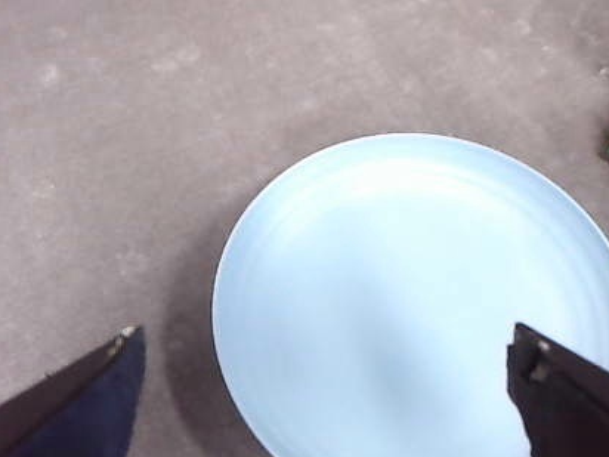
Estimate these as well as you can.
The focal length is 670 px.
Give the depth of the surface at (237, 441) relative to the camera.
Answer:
I'd estimate 31.1 cm.
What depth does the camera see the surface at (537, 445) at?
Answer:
That's 11.7 cm.
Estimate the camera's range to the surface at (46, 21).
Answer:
It's about 45.3 cm away.
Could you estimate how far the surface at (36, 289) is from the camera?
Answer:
Estimated at 35.0 cm.
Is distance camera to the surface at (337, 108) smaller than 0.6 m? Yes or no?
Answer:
Yes
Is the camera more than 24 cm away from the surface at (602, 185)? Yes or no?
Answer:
Yes
